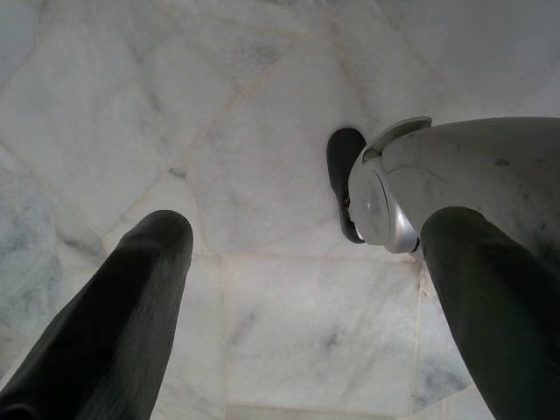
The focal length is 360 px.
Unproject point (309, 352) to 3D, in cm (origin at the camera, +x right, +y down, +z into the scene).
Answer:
(4.6, 25.3, 61.9)

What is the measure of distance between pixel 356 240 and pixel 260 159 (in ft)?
0.660

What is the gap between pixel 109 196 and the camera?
590mm

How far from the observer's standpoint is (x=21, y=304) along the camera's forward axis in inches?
25.07

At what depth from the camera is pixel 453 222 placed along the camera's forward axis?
90 mm

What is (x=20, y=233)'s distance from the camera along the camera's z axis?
0.613 m

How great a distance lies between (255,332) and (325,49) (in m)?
0.478

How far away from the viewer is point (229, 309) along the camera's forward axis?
2.019ft

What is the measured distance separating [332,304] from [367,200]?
338 mm

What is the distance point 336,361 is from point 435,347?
6.74 inches

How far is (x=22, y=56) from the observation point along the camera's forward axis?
0.556m

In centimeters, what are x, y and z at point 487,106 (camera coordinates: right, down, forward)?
(30.4, -15.2, 51.8)

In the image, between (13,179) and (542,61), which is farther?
(13,179)

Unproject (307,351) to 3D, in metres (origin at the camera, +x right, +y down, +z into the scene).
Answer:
(0.043, 0.252, 0.620)

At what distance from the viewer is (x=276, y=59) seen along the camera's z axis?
530 mm

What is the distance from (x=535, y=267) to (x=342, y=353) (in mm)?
602

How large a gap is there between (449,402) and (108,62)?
2.651ft

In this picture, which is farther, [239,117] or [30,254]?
[30,254]

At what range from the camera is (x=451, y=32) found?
50.5cm

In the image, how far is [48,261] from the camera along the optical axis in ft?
2.032
